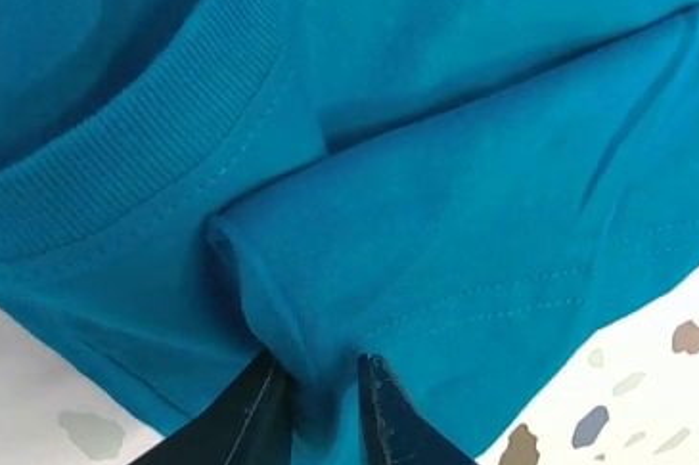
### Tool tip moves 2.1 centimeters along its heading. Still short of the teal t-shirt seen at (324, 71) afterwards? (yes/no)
Yes.

